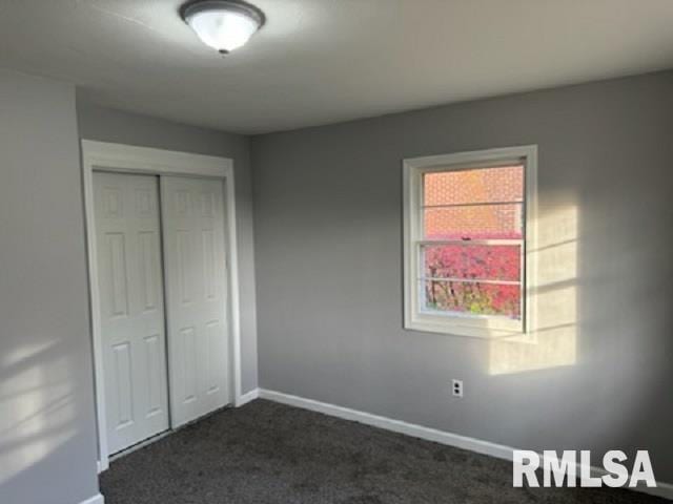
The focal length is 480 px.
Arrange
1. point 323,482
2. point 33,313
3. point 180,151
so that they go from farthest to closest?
1. point 180,151
2. point 323,482
3. point 33,313

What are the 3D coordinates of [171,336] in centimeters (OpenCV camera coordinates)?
(-124, 64, 358)

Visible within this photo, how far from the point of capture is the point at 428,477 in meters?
2.87

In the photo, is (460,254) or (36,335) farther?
(460,254)

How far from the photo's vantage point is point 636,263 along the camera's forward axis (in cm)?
260

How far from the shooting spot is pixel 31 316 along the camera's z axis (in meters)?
2.33

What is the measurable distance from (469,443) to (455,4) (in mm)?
2670

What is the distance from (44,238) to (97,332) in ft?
2.87

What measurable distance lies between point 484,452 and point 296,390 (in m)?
1.59

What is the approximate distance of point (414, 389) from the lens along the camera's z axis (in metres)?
3.40

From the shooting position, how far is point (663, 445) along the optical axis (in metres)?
2.59

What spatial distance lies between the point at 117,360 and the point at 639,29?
3442mm

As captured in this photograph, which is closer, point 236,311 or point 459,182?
point 459,182

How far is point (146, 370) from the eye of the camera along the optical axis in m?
3.44

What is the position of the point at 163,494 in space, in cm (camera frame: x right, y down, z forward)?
(-100, 140, 275)

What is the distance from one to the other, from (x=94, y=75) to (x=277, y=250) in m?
1.99

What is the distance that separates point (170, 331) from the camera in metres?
3.58

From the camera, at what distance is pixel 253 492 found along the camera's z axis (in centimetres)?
274

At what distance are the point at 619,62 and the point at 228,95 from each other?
207 centimetres

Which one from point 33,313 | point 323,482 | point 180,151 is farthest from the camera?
point 180,151

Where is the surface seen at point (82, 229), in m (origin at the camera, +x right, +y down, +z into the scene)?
(-1.36, -0.12, 2.54)

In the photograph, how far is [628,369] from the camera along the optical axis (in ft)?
8.70

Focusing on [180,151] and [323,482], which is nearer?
[323,482]
